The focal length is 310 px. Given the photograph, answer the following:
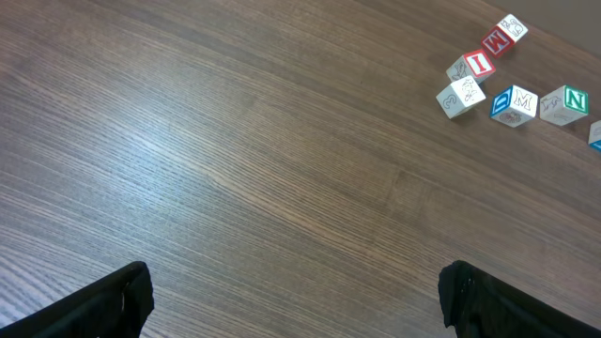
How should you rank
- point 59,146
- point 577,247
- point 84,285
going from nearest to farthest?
point 84,285, point 59,146, point 577,247

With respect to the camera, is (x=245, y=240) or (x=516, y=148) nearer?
(x=245, y=240)

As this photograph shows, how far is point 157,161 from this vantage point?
27.1 centimetres

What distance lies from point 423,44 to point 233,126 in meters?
0.248

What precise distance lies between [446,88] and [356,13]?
138 millimetres

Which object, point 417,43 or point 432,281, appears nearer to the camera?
point 432,281

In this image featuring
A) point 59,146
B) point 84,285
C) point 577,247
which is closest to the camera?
point 84,285

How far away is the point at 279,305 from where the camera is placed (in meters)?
0.253

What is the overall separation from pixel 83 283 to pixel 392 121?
0.314m

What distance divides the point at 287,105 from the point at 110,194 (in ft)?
0.588

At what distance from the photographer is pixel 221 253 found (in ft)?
0.845

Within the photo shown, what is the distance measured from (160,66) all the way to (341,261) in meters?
0.255

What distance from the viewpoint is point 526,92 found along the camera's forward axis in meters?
0.326

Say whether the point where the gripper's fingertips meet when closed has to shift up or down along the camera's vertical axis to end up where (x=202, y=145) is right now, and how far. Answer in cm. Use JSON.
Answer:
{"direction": "up", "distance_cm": 5.6}

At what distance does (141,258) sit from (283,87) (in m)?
0.204

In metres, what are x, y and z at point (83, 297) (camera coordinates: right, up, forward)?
(-0.050, -0.029, 0.069)

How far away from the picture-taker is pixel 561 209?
326mm

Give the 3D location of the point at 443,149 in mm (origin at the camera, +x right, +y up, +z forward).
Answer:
(152, 22, 324)

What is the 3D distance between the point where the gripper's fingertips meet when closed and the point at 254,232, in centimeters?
17.8

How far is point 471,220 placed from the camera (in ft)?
1.001

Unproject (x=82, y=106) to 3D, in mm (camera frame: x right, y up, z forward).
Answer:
(-199, 58, 274)

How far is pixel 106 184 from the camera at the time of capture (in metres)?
0.258

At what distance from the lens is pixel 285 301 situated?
0.255 meters

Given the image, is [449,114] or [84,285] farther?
[449,114]

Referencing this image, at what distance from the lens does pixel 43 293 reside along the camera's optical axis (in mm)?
228

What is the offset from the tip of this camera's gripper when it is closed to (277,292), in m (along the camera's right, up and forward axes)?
(-0.019, -0.069, 0.161)

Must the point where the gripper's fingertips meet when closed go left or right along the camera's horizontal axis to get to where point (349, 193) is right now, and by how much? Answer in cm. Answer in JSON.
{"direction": "right", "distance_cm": 4.7}
